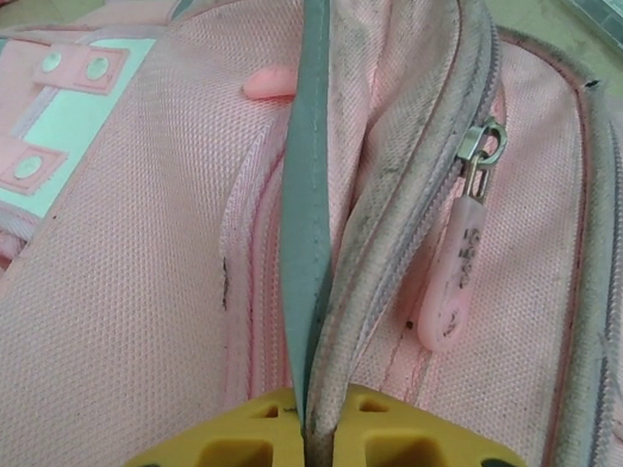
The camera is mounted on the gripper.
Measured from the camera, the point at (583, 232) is 0.11 m away.
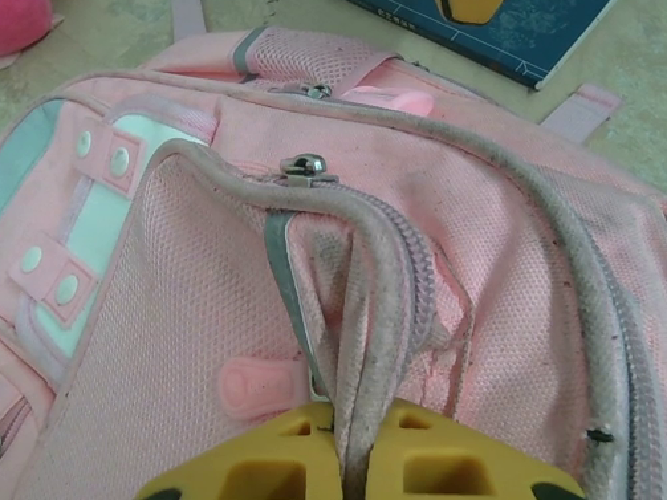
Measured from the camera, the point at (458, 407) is 0.11 m away.
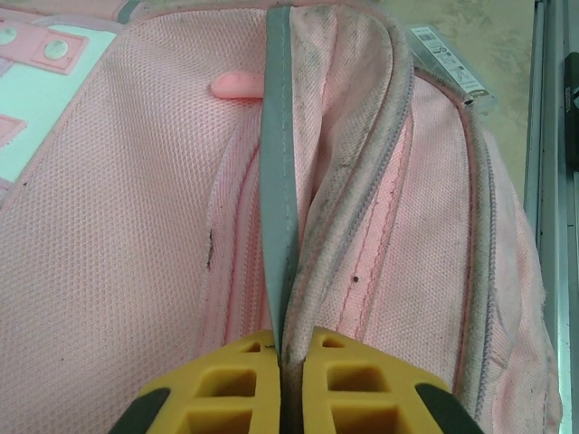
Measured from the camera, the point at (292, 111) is 0.11 m away.
